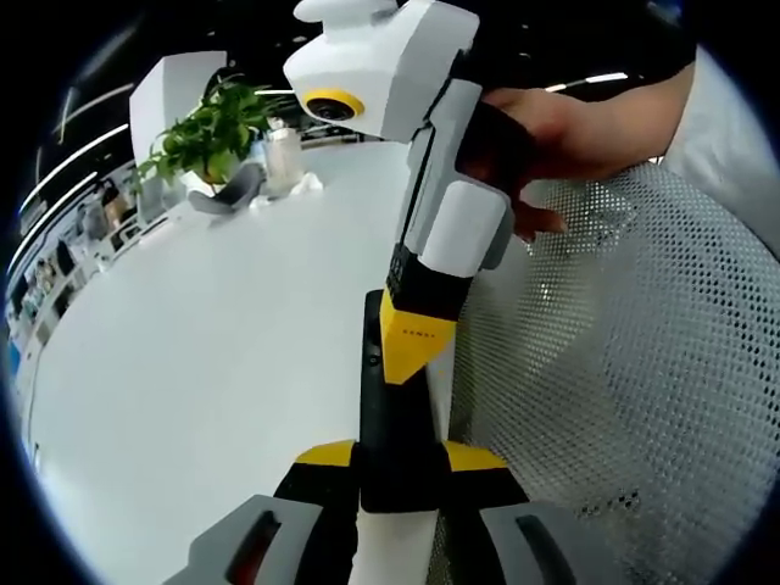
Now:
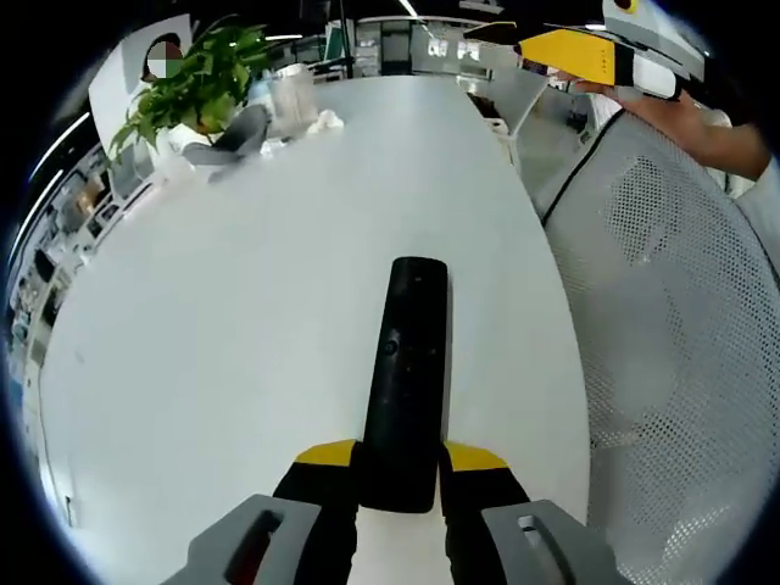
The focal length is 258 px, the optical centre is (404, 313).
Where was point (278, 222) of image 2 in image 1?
[236, 266]
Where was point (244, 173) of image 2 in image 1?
[238, 223]
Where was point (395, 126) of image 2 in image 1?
[364, 188]
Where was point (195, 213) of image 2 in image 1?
[188, 252]
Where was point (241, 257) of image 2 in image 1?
[204, 290]
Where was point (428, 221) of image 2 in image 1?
[342, 269]
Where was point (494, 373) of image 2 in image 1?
[342, 400]
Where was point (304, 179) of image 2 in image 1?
[269, 234]
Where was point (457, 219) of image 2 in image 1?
[369, 268]
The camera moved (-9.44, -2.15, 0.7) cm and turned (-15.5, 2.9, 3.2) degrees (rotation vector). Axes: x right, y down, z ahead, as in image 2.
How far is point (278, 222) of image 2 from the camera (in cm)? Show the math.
In image 1: (236, 266)
Lens distortion: too large to triangulate
Estimated depth ≈ 21.8 cm
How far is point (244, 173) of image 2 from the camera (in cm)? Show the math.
In image 1: (238, 223)
Lens distortion: too large to triangulate
Estimated depth ≈ 29.0 cm
